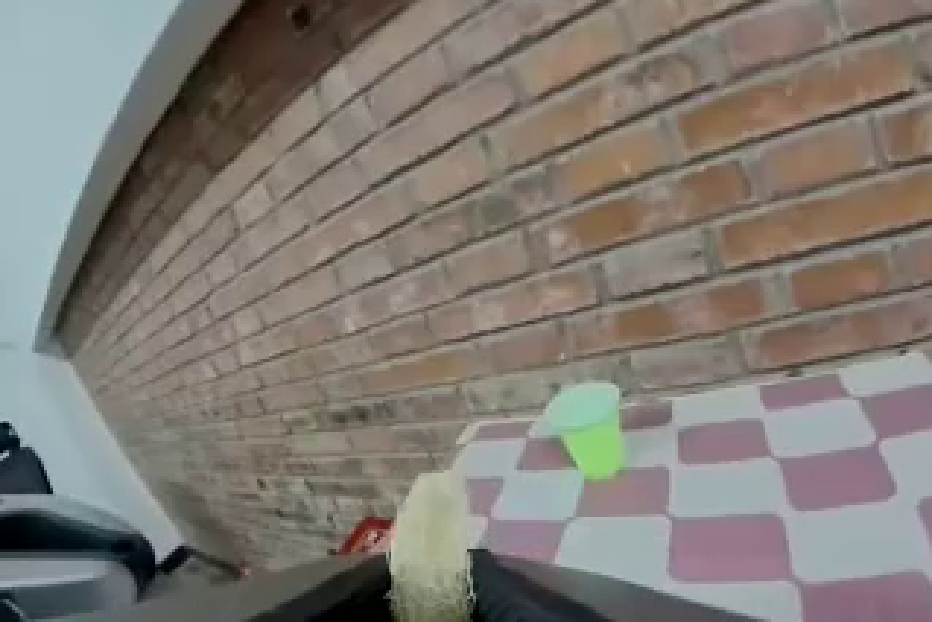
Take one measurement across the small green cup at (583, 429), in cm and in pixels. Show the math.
True size ≈ 9.6 cm
Endpoints: (581, 384), (587, 477)
Size in the image = √((587 − 581)² + (477 − 384)²) = 93 px
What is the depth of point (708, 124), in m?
0.36
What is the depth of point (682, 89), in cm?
35.8
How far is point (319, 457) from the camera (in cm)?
96.0
